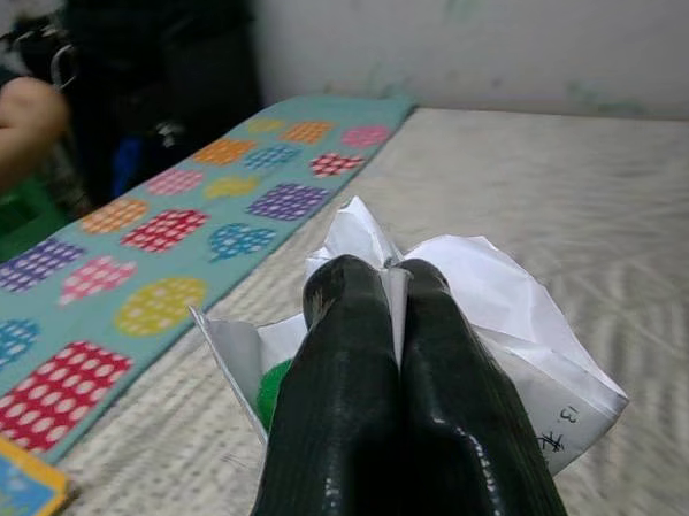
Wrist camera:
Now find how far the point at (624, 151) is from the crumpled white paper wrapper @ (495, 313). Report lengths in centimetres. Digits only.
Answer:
100.0
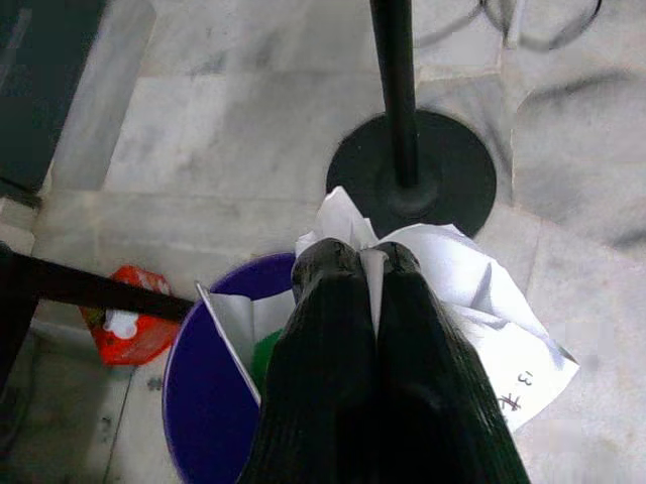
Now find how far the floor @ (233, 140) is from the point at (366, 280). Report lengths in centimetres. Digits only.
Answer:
80.2
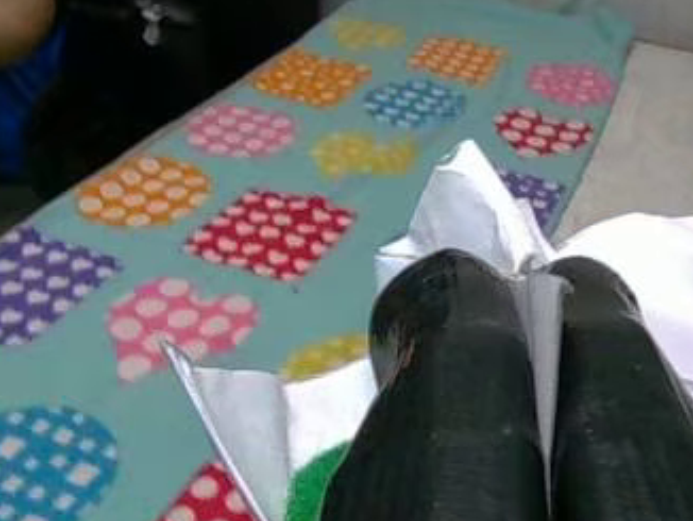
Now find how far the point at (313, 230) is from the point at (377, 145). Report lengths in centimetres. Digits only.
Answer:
18.4
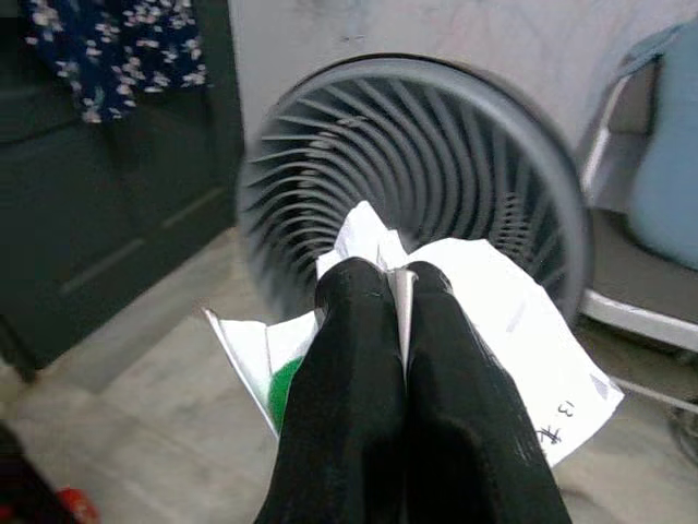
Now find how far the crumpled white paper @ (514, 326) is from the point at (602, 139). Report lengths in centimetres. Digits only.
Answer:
87.9
